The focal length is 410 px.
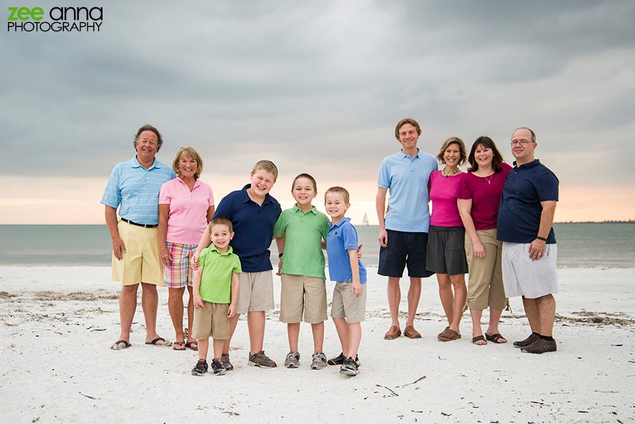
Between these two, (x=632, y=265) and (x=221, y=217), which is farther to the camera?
(x=632, y=265)

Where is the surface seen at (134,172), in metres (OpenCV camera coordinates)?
(-2.10, -0.45, 4.65)

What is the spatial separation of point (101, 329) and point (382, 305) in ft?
16.5

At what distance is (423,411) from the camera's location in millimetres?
3016

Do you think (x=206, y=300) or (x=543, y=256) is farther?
(x=543, y=256)

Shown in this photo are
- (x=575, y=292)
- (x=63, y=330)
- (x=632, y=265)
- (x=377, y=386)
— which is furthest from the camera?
(x=632, y=265)

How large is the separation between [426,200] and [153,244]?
3.32 m

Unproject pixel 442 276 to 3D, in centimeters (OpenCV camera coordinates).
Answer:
(154, 79, 499)

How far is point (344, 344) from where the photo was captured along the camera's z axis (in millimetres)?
4078

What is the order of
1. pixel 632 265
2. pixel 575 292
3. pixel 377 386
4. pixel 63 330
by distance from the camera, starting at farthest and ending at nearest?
1. pixel 632 265
2. pixel 575 292
3. pixel 63 330
4. pixel 377 386

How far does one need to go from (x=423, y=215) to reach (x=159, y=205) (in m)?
3.12

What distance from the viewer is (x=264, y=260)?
13.4ft

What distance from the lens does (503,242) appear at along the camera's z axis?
4.74 meters

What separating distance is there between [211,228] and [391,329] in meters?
2.71

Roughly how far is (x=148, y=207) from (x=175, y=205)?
1.24 feet

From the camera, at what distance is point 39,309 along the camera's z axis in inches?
264

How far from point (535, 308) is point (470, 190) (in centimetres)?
155

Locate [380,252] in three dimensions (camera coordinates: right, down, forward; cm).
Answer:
(83, 53, 534)

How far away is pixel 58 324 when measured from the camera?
5.62m

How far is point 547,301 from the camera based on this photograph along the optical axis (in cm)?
452

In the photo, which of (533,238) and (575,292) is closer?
(533,238)

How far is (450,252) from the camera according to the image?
15.9 feet

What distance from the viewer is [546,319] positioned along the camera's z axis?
4516 mm
